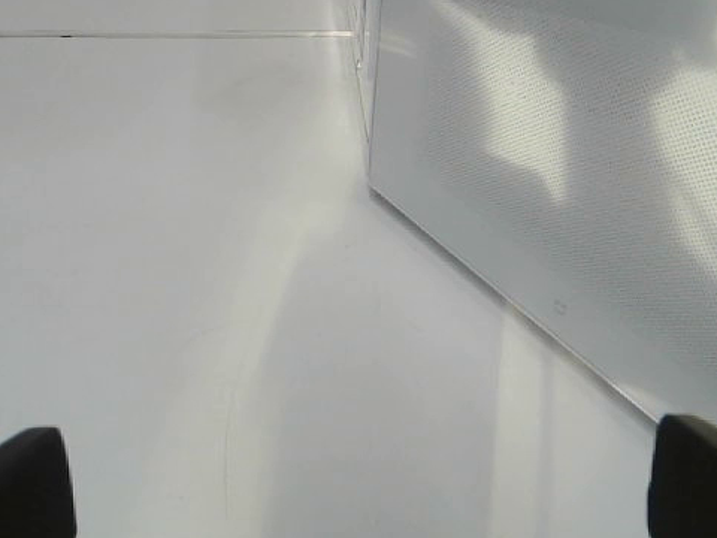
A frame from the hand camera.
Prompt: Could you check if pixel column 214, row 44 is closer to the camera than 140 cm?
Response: Yep.

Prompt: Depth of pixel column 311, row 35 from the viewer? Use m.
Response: I'd estimate 0.695 m.

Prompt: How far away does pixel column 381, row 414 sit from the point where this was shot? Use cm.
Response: I'd estimate 42.0 cm.

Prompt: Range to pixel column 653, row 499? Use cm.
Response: 12.1 cm from the camera.

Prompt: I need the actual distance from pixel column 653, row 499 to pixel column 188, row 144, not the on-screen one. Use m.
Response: 0.511 m

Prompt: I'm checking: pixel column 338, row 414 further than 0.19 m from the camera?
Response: Yep.

